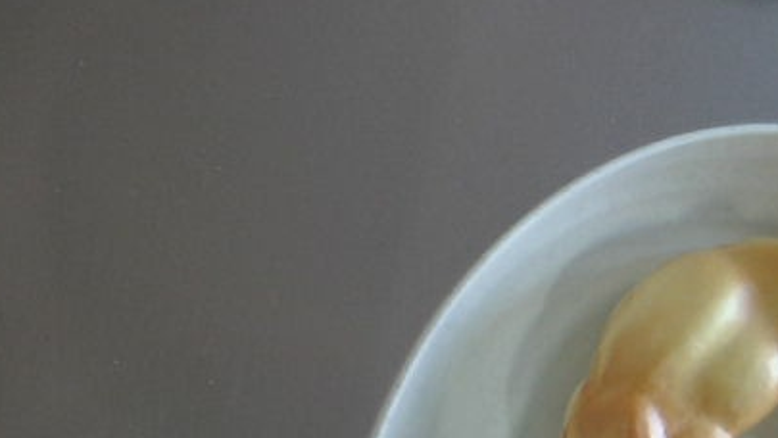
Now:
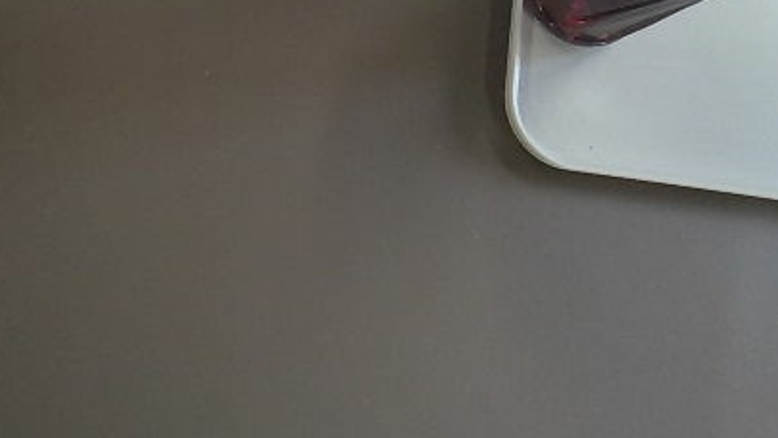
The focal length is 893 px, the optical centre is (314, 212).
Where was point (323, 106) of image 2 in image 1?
out of view
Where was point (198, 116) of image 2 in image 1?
out of view
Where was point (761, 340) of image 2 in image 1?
[494, 68]
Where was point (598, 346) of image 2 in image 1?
[273, 37]
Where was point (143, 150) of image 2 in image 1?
out of view
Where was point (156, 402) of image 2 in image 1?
out of view
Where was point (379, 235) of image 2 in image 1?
out of view
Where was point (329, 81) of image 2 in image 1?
out of view
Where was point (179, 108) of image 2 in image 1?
out of view
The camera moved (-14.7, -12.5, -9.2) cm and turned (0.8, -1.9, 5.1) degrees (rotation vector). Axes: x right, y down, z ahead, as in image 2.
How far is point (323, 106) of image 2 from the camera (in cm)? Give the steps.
In image 1: out of view, so can't triangulate
Depth by eye ≈ 41.0 cm
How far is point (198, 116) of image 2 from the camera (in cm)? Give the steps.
In image 1: out of view, so can't triangulate
Depth by eye ≈ 39.6 cm
